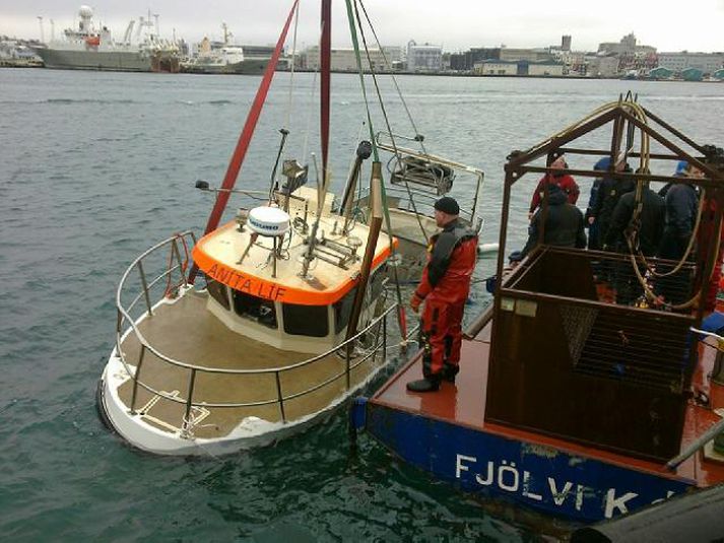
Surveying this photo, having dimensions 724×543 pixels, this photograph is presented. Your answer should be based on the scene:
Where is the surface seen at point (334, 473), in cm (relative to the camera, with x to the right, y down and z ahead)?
(-35, 261, 830)

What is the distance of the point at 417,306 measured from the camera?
7.36 metres

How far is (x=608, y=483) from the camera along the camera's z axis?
6.16 meters

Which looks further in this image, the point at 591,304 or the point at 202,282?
the point at 202,282

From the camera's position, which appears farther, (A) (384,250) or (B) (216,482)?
(A) (384,250)

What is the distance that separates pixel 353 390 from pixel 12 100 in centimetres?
6774

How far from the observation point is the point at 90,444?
29.4 feet

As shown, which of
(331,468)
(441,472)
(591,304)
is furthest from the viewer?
(331,468)

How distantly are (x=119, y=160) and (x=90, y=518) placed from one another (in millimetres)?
30784

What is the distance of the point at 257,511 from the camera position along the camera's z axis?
7648mm

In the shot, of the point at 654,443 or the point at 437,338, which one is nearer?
the point at 654,443

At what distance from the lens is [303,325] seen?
30.3ft

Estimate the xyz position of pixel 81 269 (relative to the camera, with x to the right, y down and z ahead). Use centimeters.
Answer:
(-746, -5, 1708)

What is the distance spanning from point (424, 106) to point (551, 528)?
73.7m

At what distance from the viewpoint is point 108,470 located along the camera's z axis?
27.1 feet

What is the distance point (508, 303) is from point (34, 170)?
3066 centimetres

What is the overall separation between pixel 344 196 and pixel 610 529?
9.56 metres

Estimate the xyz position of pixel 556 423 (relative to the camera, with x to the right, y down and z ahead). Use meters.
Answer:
(1.98, 1.54, 6.50)

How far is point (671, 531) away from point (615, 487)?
11.1 feet

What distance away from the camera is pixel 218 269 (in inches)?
358

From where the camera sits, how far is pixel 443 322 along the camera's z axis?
741 centimetres

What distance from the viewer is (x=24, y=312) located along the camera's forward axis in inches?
552

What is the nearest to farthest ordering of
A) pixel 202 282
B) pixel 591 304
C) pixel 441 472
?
pixel 591 304 → pixel 441 472 → pixel 202 282
